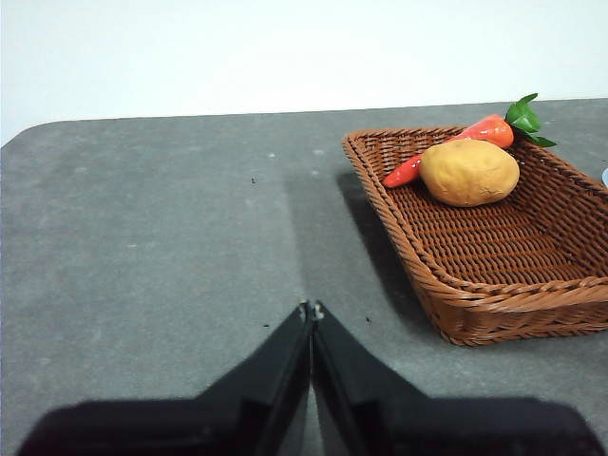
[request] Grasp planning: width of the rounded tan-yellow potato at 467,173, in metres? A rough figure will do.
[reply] approximately 0.09 m
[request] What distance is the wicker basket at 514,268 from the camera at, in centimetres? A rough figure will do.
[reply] approximately 35 cm
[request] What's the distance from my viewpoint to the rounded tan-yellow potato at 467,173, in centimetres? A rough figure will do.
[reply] approximately 40 cm
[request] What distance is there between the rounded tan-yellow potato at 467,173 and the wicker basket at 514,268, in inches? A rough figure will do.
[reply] approximately 4 in
